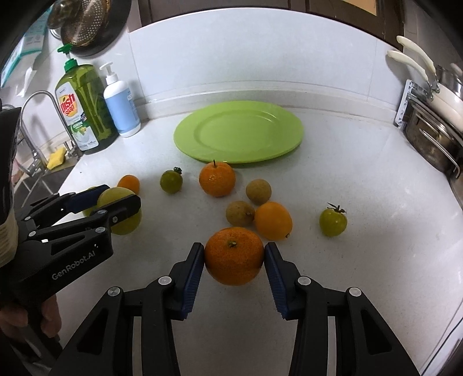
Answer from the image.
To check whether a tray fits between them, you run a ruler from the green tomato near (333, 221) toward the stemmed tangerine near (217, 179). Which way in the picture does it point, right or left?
Left.

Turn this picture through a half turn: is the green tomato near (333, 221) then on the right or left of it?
Left.

